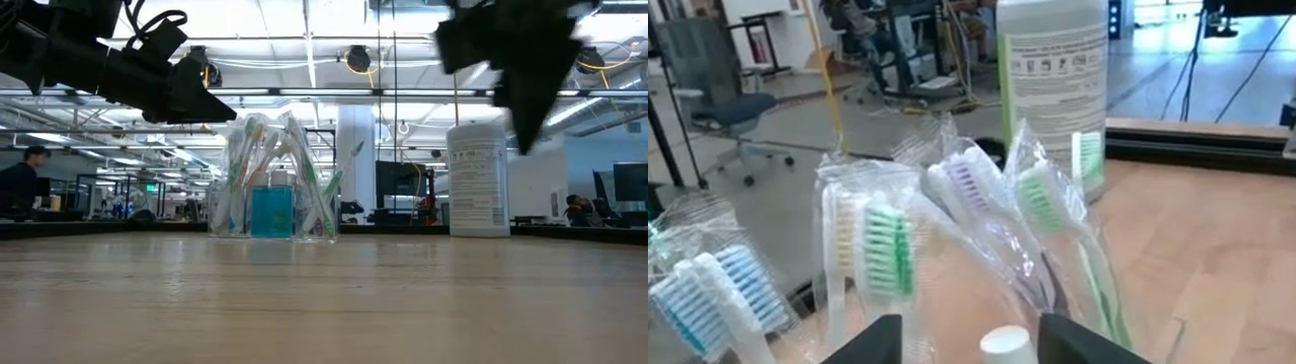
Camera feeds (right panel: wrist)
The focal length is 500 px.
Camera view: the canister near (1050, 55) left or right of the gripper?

right

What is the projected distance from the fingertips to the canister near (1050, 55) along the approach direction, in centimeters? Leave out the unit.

40.1

